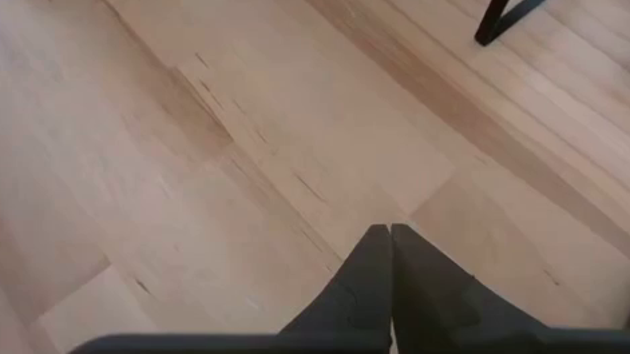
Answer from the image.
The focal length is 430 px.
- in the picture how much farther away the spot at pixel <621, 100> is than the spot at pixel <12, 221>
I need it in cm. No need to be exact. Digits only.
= 4
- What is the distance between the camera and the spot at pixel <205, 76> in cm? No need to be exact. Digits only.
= 29
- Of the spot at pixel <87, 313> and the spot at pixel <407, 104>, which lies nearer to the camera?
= spot at pixel <87, 313>
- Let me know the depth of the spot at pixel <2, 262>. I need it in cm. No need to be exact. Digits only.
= 24
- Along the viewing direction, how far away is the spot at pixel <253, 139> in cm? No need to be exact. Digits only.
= 27
